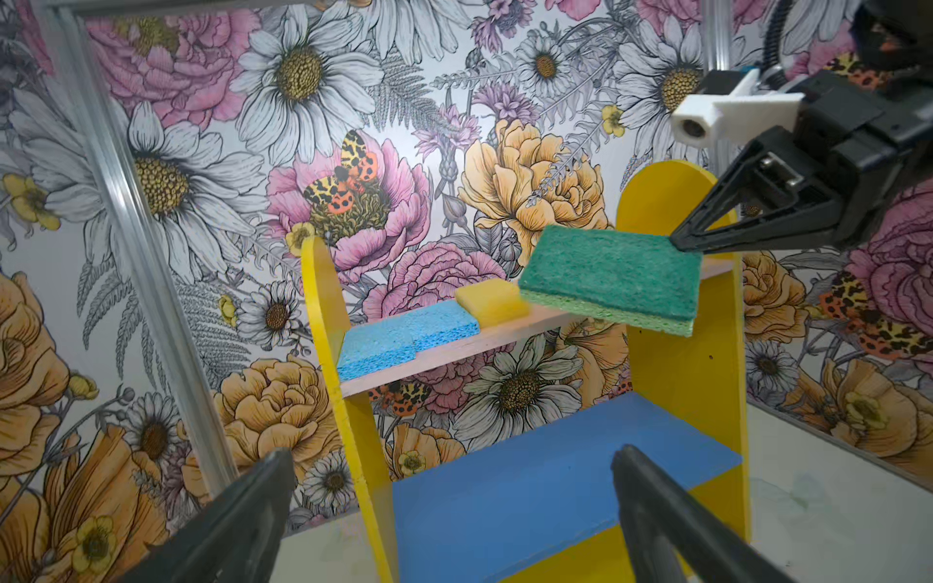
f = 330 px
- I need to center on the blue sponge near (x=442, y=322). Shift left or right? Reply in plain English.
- The side of the gripper that the blue sponge near (x=442, y=322) is on is the left.
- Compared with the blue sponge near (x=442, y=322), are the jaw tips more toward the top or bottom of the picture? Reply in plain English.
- The jaw tips are closer to the bottom edge than the blue sponge near (x=442, y=322).
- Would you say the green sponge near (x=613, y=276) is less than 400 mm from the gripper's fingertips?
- Yep.
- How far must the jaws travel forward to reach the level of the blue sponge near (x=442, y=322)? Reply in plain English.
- The fingertips would draw even with the blue sponge near (x=442, y=322) after a forward move of 258 mm.
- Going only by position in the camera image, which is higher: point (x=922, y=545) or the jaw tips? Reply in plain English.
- The jaw tips are higher in the camera image.
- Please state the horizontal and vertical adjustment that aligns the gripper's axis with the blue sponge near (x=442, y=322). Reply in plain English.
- To line the gripper up with the blue sponge near (x=442, y=322) in its own frame, it should move 11 mm left and 123 mm down.
